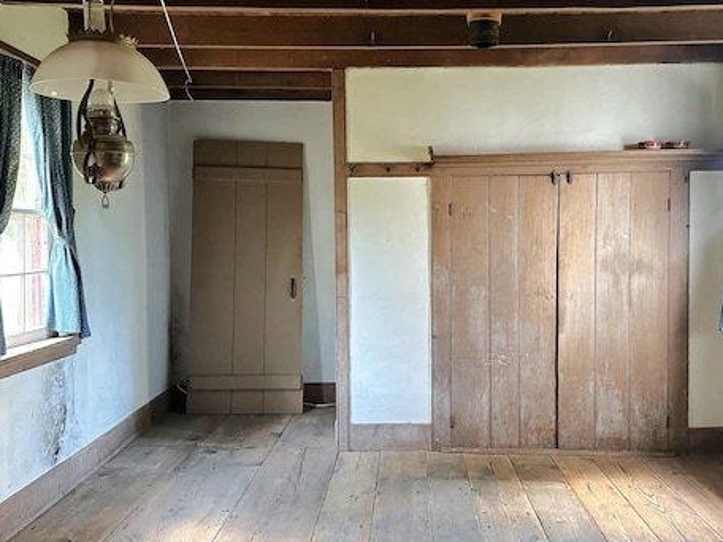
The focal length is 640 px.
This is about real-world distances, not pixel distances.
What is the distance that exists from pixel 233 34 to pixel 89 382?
7.49 ft

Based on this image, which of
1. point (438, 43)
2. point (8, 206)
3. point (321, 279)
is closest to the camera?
point (8, 206)

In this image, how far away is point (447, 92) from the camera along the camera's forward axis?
14.0 ft

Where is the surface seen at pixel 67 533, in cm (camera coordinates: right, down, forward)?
(-142, 127, 324)

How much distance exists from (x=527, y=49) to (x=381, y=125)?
3.54 ft

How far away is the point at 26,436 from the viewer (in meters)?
3.38

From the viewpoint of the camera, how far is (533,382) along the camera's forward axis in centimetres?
421

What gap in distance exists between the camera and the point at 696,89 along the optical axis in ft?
13.4

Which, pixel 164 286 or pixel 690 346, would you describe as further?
pixel 164 286

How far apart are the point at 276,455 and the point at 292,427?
67cm

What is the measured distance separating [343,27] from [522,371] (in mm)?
2451

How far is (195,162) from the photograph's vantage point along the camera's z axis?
552 cm

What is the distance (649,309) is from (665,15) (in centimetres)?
182

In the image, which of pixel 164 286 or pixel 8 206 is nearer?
pixel 8 206

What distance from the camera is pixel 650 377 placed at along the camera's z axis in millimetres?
4125

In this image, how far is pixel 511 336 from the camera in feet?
13.8

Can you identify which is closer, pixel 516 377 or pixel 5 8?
pixel 5 8

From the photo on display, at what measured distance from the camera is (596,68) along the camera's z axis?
13.6ft

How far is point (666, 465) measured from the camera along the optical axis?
3964 mm

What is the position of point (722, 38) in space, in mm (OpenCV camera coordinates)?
(2057, -1325, 3512)

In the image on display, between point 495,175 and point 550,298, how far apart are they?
895 mm

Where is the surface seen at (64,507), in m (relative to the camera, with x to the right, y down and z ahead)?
(-1.57, 1.26, 3.55)

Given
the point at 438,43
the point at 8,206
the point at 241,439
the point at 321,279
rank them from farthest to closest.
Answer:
the point at 321,279 → the point at 241,439 → the point at 438,43 → the point at 8,206
